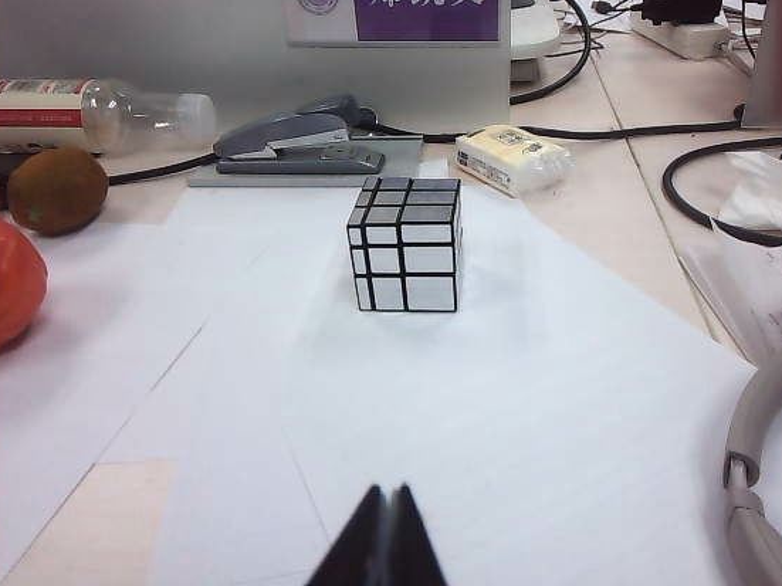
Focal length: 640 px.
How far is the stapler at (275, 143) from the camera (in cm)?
50.6
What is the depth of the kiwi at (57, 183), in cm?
45.2
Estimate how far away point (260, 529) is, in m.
0.252
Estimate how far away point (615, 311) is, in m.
0.358
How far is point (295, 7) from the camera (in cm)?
54.1
